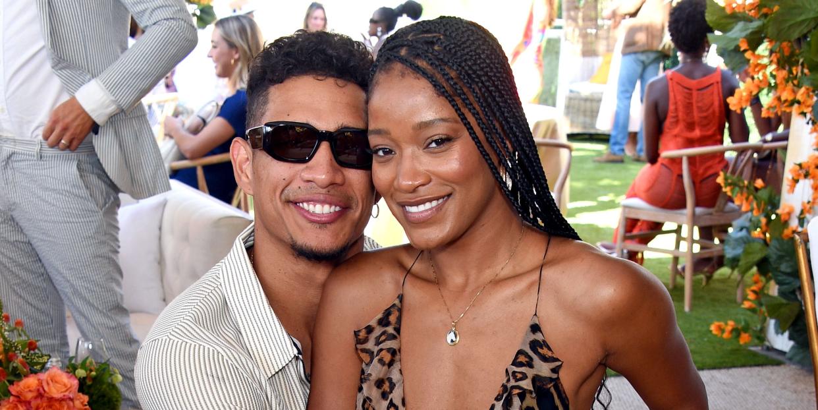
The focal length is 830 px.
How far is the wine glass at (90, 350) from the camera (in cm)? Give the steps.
Edges: (74, 355), (109, 355)
Real size ≈ 12.3 cm
Size in the image = 109 − 74 = 35 px
Distance from the camera = focal length × real size ÷ size in the image = 830 × 12.3 ÷ 35 = 291.7 cm
